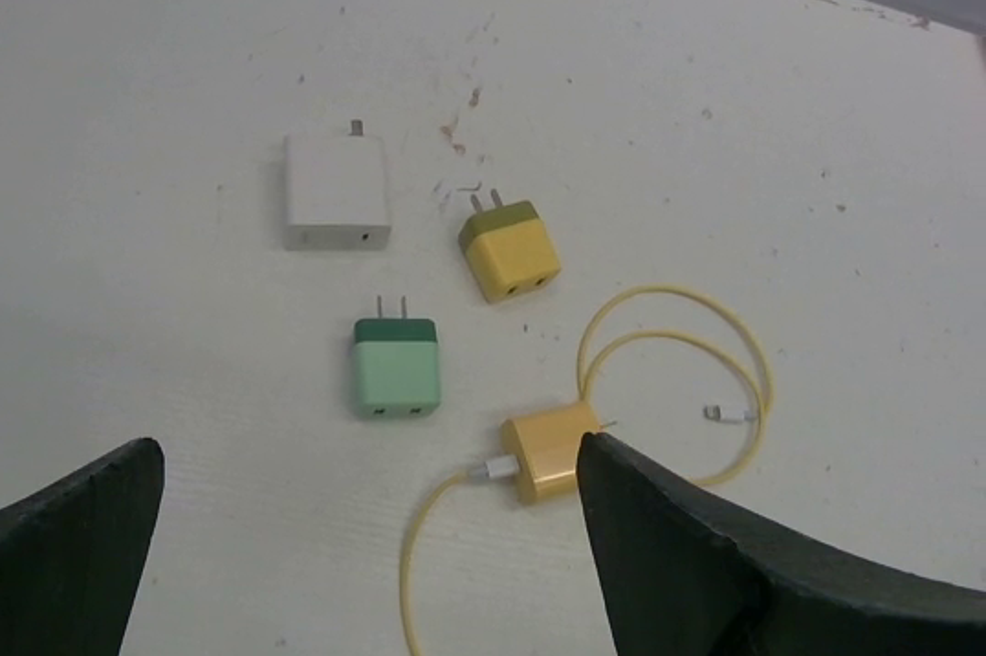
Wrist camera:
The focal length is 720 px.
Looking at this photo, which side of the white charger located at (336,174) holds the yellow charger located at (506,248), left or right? right
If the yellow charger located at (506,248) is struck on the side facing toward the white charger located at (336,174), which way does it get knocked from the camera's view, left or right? right
